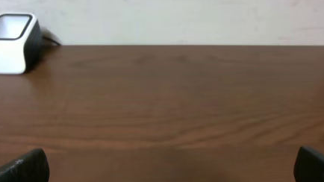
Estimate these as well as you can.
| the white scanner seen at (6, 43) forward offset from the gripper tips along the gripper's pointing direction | 33.9 centimetres |
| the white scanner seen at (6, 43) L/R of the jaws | Left |
